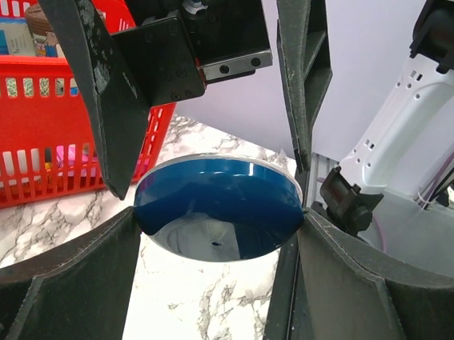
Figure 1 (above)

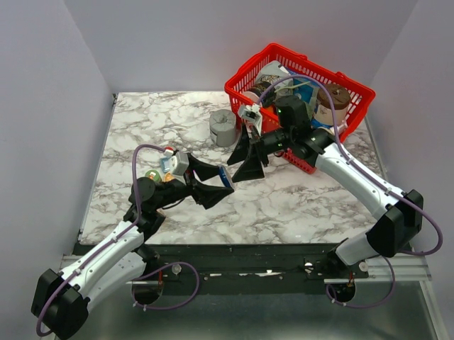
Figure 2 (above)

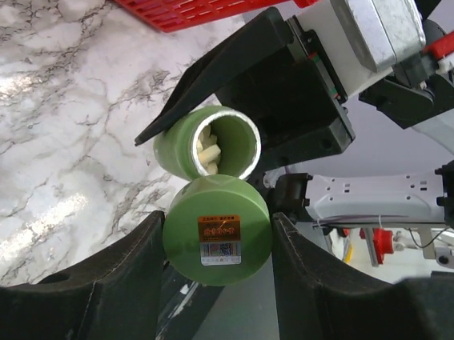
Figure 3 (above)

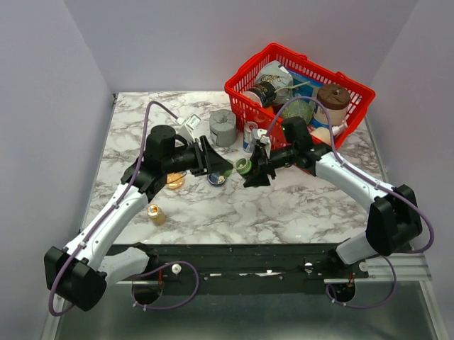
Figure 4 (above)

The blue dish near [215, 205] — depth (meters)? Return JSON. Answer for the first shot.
{"estimate_m": 0.11}
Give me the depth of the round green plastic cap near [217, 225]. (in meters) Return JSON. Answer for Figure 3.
{"estimate_m": 0.13}
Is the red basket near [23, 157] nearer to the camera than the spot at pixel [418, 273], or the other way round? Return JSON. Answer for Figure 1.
{"estimate": "spot at pixel [418, 273]"}
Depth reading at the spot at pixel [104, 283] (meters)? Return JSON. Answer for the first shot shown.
{"estimate_m": 0.10}
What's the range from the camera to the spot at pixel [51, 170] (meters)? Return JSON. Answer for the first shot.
{"estimate_m": 0.44}
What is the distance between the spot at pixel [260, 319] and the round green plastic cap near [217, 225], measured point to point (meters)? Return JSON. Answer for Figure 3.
{"estimate_m": 0.59}
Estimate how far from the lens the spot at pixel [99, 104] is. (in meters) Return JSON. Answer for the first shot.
{"estimate_m": 0.15}
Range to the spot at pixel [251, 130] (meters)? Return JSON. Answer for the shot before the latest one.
{"estimate_m": 0.18}
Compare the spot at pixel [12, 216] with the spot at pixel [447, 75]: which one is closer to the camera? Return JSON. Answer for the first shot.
{"estimate": "spot at pixel [447, 75]"}
